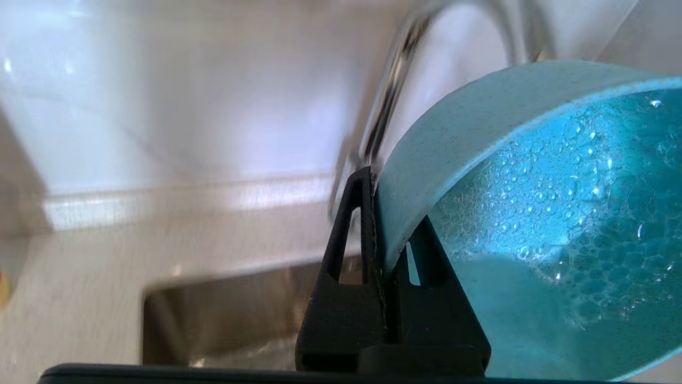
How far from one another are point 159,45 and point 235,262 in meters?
0.24

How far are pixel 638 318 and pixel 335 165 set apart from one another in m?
0.40

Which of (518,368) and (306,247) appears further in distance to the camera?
(306,247)

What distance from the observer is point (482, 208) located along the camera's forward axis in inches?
5.84

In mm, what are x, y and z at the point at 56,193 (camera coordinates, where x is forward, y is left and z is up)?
(378, 313, 2)

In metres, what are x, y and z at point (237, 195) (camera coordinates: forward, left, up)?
(0.456, 0.136, 0.001)

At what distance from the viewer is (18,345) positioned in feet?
0.97

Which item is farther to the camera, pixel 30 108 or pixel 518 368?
pixel 30 108

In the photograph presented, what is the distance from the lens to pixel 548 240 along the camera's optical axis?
148 millimetres

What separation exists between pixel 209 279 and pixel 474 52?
1.412ft

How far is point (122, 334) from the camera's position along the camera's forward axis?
32.2 centimetres

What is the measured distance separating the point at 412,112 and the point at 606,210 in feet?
1.22

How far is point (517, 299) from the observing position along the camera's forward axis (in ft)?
0.47

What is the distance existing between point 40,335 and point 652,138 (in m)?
0.44

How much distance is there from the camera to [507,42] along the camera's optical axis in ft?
1.48

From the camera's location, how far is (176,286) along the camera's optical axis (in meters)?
0.38

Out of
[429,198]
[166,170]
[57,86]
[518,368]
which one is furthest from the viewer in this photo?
[166,170]

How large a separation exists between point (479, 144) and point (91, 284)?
407 millimetres

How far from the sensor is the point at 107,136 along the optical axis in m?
0.36

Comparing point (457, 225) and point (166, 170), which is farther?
point (166, 170)

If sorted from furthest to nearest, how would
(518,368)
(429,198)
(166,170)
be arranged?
(166,170), (518,368), (429,198)

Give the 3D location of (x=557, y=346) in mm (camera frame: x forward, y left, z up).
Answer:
(131, -83, -58)

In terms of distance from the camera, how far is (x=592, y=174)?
133 millimetres
